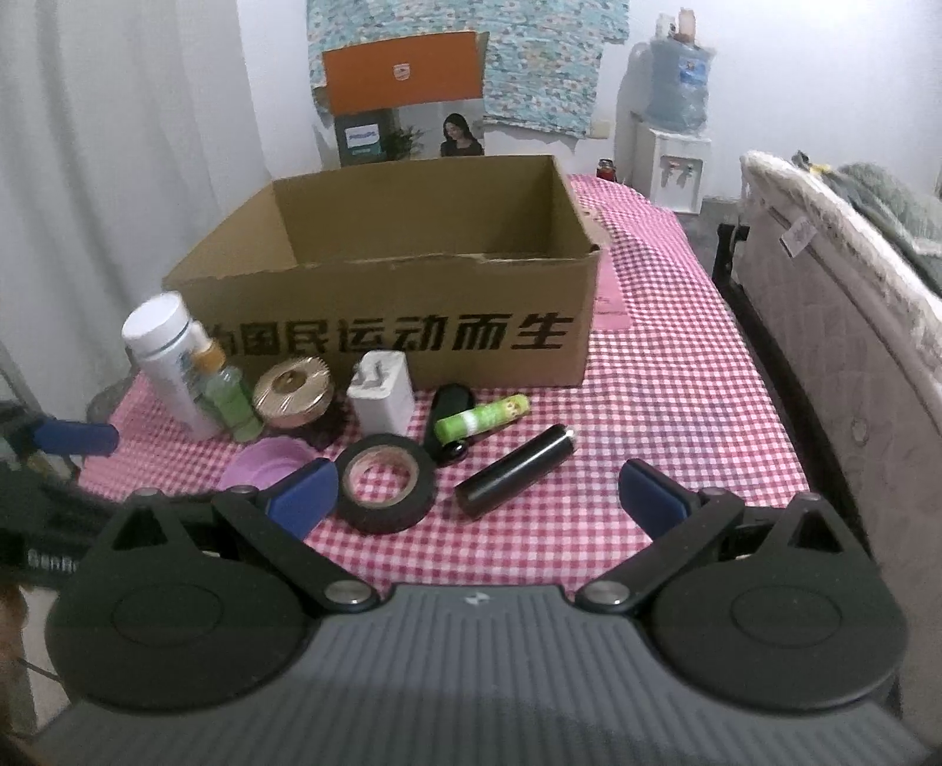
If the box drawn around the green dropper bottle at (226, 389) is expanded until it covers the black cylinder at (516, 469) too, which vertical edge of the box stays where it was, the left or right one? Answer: left
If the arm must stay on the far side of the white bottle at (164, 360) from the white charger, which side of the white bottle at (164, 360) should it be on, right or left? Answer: left
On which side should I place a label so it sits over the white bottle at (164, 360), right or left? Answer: left
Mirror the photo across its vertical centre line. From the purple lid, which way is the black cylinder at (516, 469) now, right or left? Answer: left
